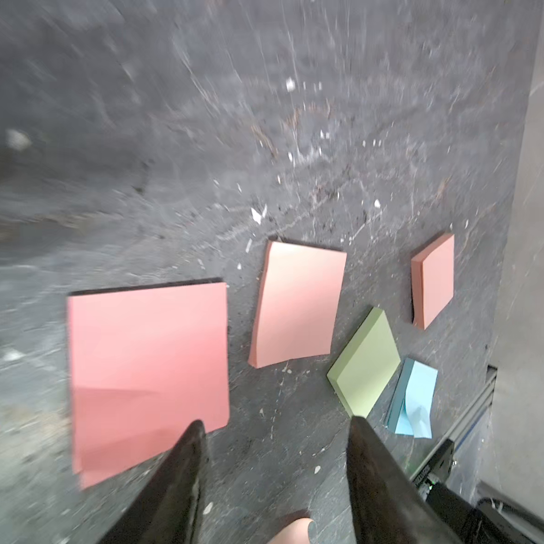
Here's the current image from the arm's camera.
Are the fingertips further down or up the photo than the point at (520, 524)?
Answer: Up.
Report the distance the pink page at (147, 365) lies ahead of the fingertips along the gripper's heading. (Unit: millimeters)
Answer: ~53 mm.
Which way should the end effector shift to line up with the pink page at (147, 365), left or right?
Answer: Left.
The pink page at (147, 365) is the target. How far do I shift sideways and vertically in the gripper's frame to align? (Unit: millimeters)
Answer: Left 64 mm, down 22 mm.
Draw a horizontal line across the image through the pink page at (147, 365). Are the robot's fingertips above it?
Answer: No.
